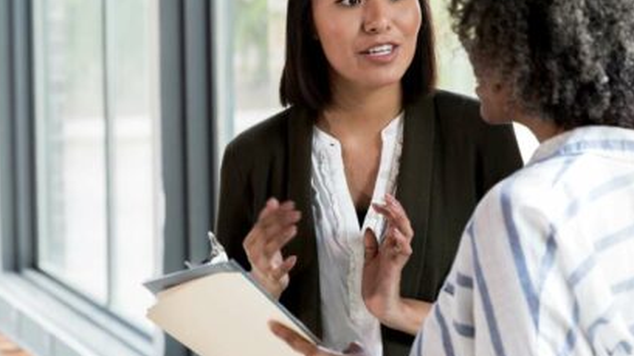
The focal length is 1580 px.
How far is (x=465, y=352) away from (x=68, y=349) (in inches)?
171

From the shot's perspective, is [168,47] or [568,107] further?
[168,47]

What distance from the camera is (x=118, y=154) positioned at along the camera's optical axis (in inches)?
224

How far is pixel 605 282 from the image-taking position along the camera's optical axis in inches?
53.3

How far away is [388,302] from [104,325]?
376 cm

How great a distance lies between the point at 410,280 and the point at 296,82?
1.11 ft

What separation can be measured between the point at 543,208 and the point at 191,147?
11.4 ft

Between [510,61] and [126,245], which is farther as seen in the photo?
[126,245]

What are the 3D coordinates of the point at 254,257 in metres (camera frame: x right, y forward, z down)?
(-0.08, 2.16, 0.11)

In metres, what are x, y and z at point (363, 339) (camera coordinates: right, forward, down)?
(0.07, 2.26, 0.23)

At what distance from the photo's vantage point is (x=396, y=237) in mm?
2099

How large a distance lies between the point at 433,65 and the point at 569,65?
37.5 inches

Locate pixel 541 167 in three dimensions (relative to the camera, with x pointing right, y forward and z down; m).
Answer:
(0.20, 1.39, -0.01)

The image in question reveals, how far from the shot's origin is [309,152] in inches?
90.7

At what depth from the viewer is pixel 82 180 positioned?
245 inches

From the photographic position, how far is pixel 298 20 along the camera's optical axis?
2317mm

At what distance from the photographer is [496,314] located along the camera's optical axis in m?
1.34

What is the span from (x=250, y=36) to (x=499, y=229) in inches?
126

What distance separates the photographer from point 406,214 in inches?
87.7

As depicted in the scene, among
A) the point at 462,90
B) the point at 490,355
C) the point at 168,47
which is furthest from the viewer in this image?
the point at 168,47

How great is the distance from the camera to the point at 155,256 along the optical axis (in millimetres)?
4922

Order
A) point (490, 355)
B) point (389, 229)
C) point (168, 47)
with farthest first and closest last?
point (168, 47) → point (389, 229) → point (490, 355)

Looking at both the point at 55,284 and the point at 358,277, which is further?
the point at 55,284
